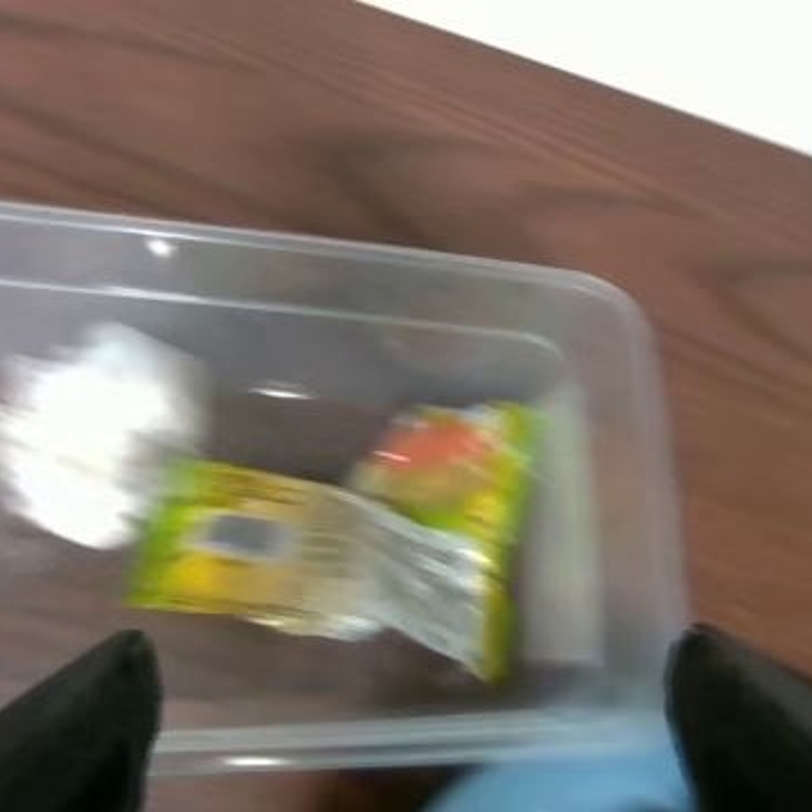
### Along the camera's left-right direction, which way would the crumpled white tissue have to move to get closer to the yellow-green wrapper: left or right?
Right

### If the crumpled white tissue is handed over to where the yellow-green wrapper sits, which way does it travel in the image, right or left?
Right

